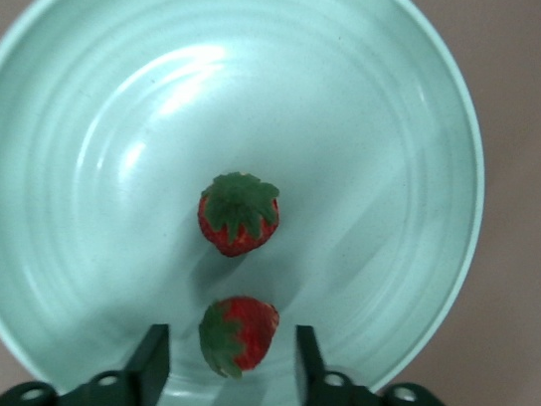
Which is further into the scene, the spot at pixel [221, 353] or the spot at pixel [289, 308]? the spot at pixel [289, 308]
How far from the camera would you say the spot at pixel [156, 181] is? 15.6cm
Is the spot at pixel [320, 292] further away from the camera than the spot at pixel [207, 23]? Reply YES or NO. YES
Range to the spot at pixel [205, 171]? 15.9cm
Let me know the depth of the spot at pixel [78, 149]. 14.7cm
How far is it from the spot at pixel [207, 23] over to the spot at pixel [289, 308]? 12.5cm
